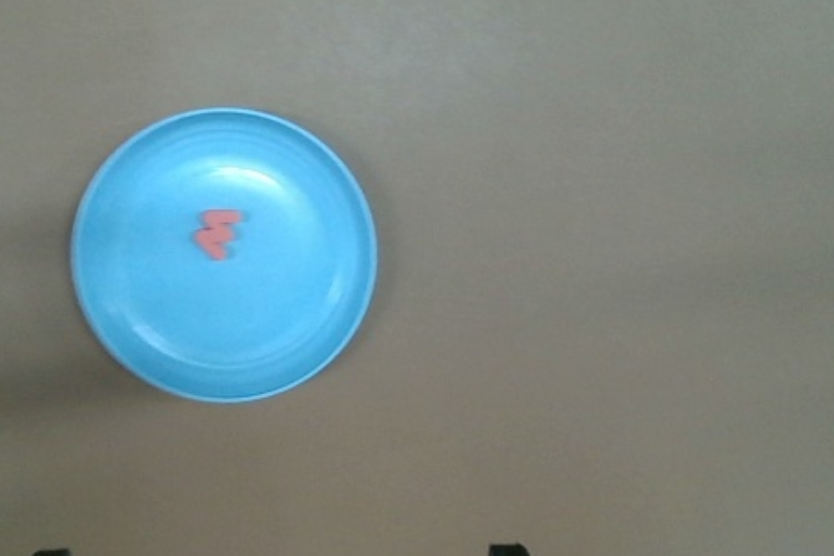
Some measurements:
How wide is the blue plate, so I know how far to open the claw, in centimeters? A rough figure will do. Digits only.
Answer:
20
